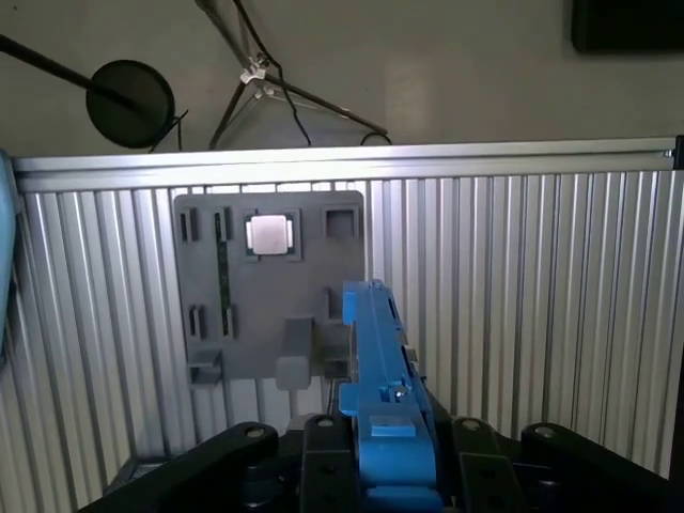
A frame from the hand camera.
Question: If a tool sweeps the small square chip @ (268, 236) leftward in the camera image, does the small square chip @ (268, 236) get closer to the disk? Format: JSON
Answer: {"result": "no"}

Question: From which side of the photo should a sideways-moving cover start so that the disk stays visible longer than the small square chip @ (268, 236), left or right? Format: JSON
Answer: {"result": "left"}

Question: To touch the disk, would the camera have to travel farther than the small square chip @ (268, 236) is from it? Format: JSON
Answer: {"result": "no"}

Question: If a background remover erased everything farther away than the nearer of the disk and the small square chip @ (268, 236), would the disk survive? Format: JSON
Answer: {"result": "yes"}

